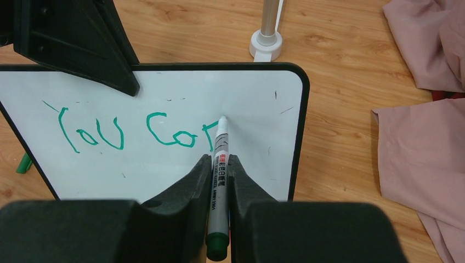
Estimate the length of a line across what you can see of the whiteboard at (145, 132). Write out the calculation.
Actual size ≈ 29.3 cm
Endpoints: (16, 134), (302, 131)
Size in pixels = √((302 - 16)² + (134 - 131)²) = 286 px
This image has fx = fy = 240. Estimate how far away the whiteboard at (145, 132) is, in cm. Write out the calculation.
Depth = focal length × actual size / size in pixels = 240 × 29.3 / 286 = 24.6 cm
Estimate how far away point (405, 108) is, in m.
0.37
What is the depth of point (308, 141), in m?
0.37
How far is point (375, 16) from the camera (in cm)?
46.6
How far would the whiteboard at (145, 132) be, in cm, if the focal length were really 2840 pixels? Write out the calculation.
Depth = focal length × actual size / size in pixels = 2840 × 29.3 / 286 = 291.0 cm
